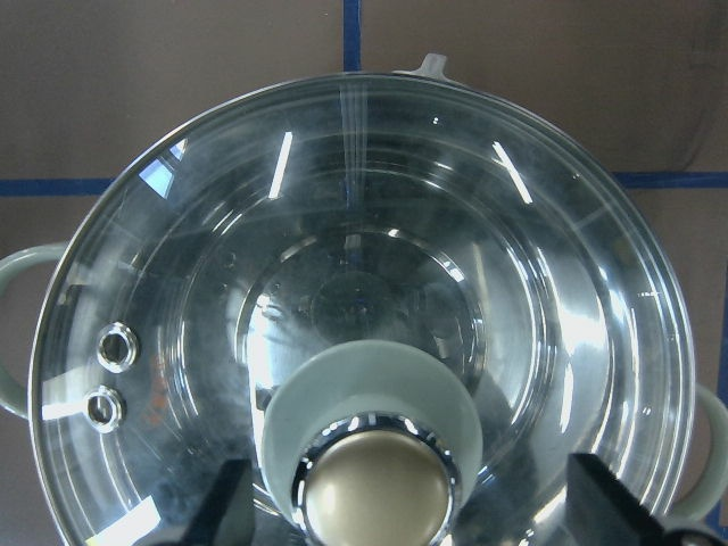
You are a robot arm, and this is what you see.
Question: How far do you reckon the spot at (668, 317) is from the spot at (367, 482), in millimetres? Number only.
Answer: 126

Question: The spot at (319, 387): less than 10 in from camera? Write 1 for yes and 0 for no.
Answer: 1

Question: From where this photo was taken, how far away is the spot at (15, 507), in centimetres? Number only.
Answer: 33

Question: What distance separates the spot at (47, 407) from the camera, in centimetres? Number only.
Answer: 18

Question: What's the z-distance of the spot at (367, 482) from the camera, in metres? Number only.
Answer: 0.13

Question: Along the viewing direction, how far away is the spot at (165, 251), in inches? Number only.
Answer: 8

